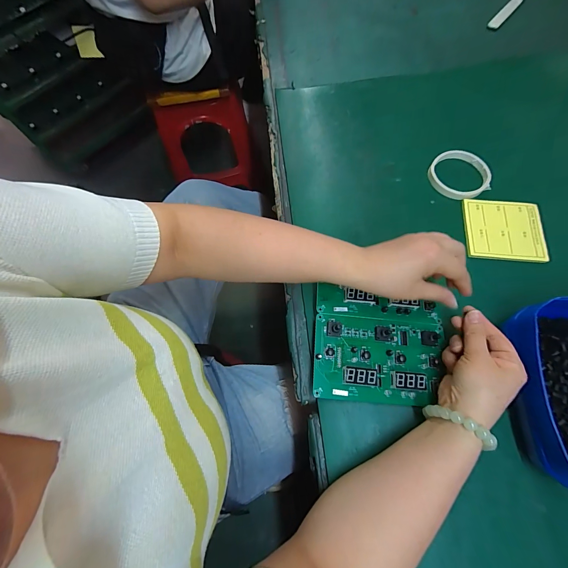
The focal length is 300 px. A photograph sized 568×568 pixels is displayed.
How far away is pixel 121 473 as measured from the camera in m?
0.187

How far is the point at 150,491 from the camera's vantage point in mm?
199

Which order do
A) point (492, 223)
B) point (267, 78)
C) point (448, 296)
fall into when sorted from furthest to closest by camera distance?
point (267, 78), point (492, 223), point (448, 296)

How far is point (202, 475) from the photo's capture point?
233 millimetres

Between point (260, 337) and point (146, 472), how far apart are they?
0.902 meters

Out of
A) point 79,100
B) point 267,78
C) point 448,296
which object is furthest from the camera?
point 79,100

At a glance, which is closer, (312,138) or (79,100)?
(312,138)

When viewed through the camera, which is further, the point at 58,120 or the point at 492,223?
the point at 58,120

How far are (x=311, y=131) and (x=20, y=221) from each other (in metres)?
0.458

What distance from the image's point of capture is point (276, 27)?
632mm

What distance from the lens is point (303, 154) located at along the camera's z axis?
19.91 inches

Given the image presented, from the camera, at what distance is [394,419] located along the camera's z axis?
1.180 feet

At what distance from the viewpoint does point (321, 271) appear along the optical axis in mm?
321

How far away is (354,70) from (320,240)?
0.443 metres

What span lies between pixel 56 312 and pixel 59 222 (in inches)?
2.60

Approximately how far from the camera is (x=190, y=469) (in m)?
0.229

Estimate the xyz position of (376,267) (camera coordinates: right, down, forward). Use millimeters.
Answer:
(95, -17, 307)

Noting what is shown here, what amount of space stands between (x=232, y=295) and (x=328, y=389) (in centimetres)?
80.8

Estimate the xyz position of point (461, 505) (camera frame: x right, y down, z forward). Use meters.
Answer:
(0.198, 0.247, 0.333)

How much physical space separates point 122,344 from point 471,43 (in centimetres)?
81.6

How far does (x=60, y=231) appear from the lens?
0.702 ft

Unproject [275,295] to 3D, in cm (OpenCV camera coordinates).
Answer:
(-3.1, 4.2, 110.9)

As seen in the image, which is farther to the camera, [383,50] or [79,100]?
[79,100]
